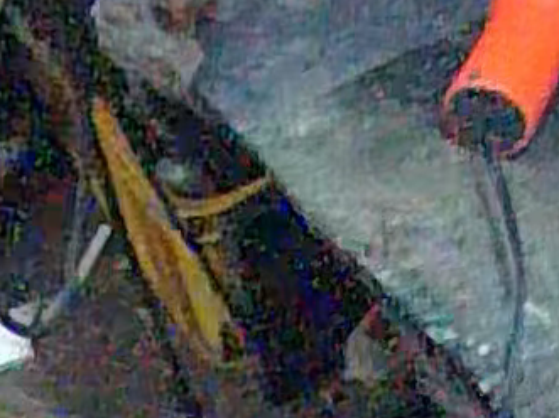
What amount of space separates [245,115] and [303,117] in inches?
1.03

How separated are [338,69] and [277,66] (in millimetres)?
33

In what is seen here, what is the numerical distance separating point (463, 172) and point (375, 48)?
3.62 inches

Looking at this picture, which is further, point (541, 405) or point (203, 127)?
point (203, 127)

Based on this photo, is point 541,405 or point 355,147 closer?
point 541,405

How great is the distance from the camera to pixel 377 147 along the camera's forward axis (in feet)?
1.61

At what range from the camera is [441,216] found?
45.6 cm

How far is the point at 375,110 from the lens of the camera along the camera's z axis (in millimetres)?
503

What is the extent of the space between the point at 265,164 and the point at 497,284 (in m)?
0.12

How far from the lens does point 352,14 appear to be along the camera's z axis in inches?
21.76

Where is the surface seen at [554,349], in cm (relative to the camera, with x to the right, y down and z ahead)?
(10.3, 5.3, 41.5)

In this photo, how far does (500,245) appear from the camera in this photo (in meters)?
0.45

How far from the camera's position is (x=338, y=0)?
1.846 feet

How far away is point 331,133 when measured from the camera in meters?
0.50

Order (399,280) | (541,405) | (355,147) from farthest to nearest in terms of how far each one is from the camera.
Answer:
(355,147), (399,280), (541,405)

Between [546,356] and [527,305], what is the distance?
0.076 feet

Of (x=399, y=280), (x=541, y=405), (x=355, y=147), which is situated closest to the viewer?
(x=541, y=405)

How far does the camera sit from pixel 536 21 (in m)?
0.52

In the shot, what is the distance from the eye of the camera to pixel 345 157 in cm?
49.3

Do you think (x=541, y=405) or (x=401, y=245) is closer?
(x=541, y=405)

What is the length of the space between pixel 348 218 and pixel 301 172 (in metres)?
0.04

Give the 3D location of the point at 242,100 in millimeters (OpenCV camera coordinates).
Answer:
(-17, -50, 531)

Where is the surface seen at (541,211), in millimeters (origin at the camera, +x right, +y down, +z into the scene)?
(107, 1, 455)
